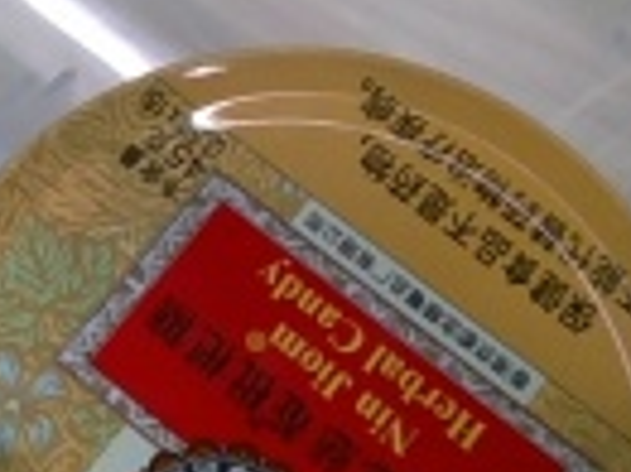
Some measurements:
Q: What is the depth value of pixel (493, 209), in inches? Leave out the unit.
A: 3.3
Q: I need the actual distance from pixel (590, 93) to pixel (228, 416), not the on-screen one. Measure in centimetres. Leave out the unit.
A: 21.9
